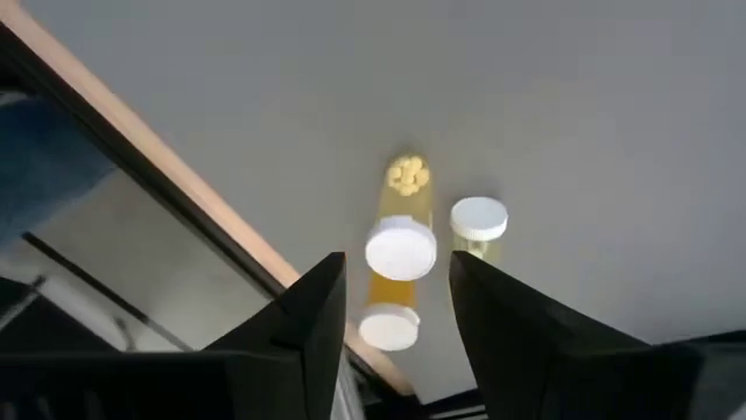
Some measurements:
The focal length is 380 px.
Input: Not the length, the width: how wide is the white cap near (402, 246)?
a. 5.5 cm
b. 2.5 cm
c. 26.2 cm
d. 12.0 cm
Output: b.
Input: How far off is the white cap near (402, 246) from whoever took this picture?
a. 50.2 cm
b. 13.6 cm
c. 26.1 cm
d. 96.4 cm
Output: b.
